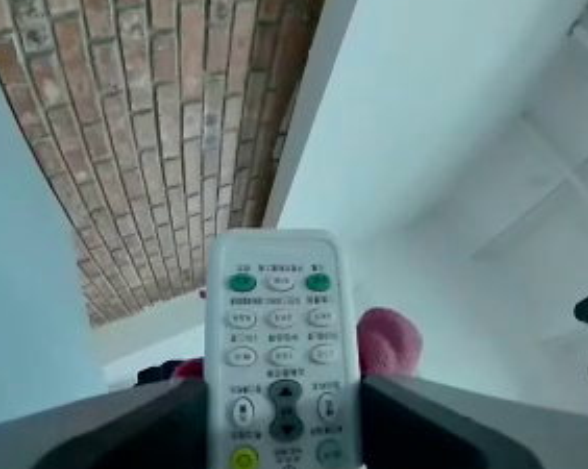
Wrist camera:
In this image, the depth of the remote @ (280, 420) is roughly 82 mm.
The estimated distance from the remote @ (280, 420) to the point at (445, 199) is 2813 mm.
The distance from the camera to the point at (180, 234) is 1151 mm.
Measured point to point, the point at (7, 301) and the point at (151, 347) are 1305 mm apart.
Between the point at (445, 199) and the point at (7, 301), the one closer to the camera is the point at (7, 301).
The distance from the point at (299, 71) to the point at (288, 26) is 150 mm.
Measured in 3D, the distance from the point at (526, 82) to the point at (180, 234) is 1864 mm.
